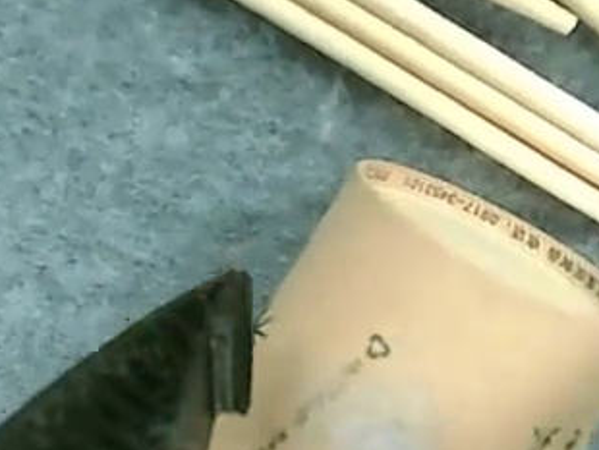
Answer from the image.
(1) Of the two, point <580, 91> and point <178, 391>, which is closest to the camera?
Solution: Point <178, 391> is nearer the lens.
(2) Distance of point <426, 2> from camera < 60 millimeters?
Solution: No.
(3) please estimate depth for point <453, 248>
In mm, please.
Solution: Point <453, 248> sits about 124 millimeters away.
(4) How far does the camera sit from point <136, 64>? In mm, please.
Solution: Point <136, 64> sits about 169 millimeters away.
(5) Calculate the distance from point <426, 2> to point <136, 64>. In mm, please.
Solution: 57 millimeters
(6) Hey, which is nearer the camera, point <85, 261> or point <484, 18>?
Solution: point <484, 18>
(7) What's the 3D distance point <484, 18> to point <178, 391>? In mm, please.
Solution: About 92 millimeters.
